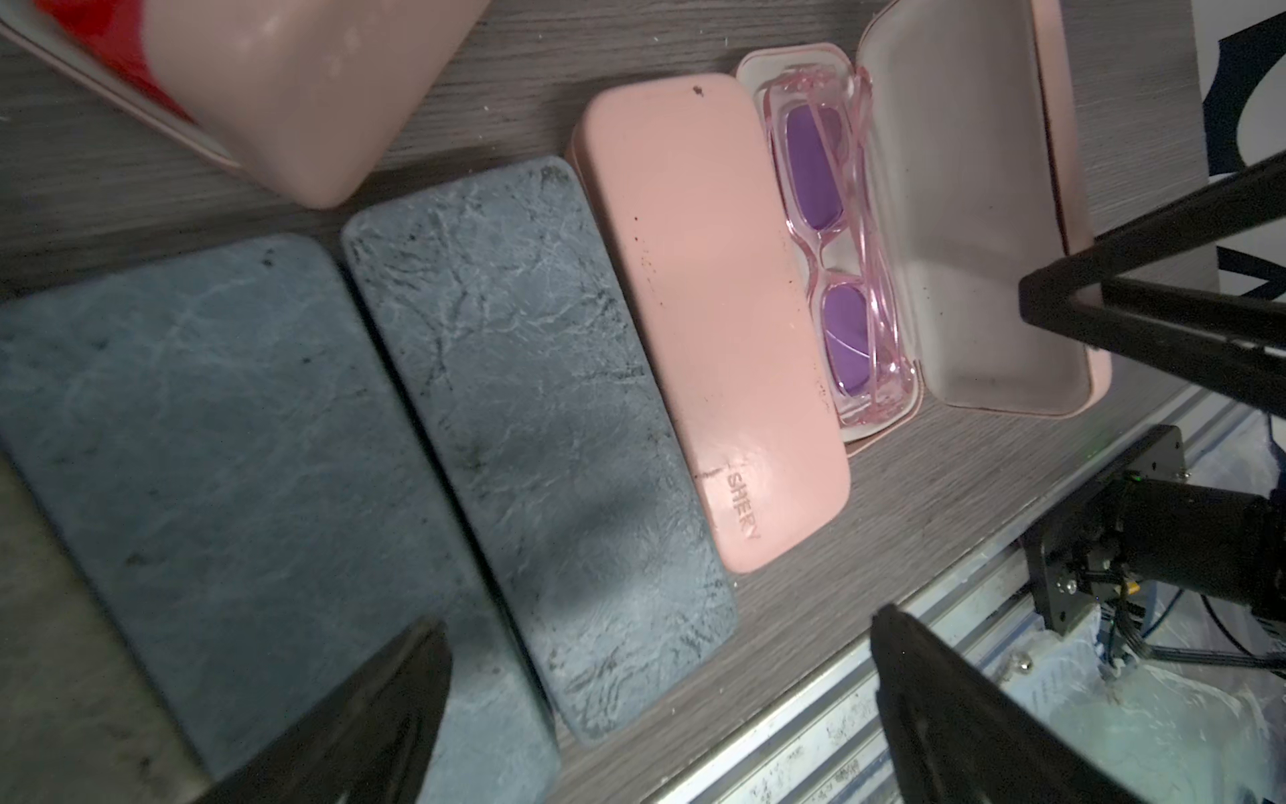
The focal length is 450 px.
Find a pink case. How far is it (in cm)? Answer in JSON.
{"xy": [667, 155], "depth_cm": 14.4}
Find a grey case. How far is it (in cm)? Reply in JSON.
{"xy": [479, 266], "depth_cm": 12.0}
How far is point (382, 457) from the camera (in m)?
0.110
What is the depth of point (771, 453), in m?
0.162
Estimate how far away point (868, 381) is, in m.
0.214
